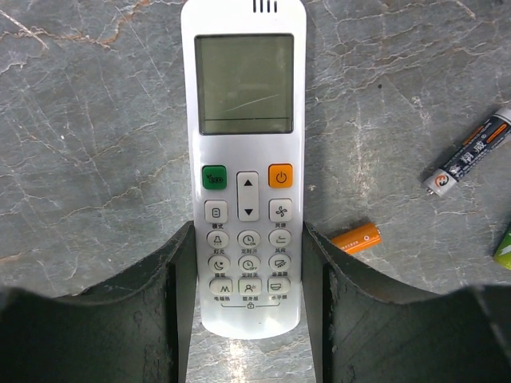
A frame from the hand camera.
How far do the arm's fingertips sit from the remote seen at 247,183?
A) 5.0 cm
B) 12.2 cm
C) 7.8 cm
D) 3.2 cm
D
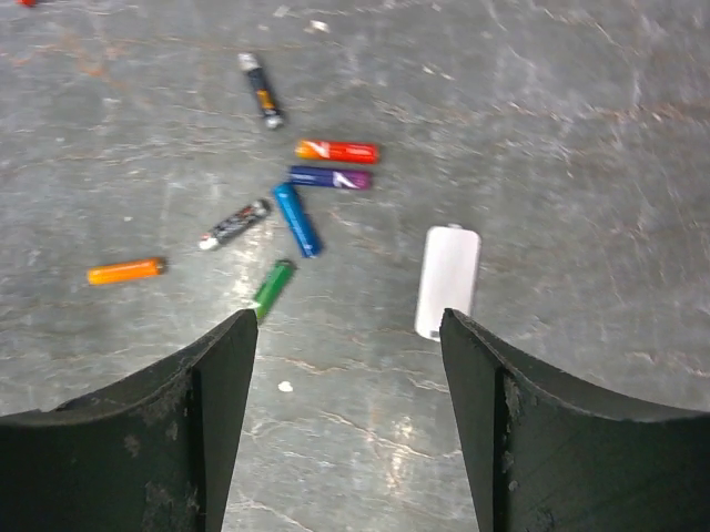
How far do the arm's fingertips sit from the small white cover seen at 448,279?
A) 10.0 cm
B) 86.2 cm
C) 20.6 cm
D) 42.1 cm
A
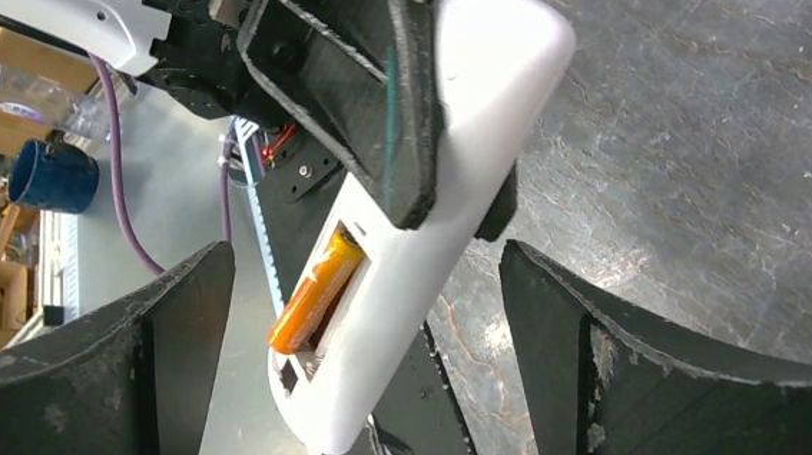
How far do the arm's fingertips sit from the remote?
A) 20.5 cm
B) 43.0 cm
C) 9.8 cm
D) 4.7 cm
D
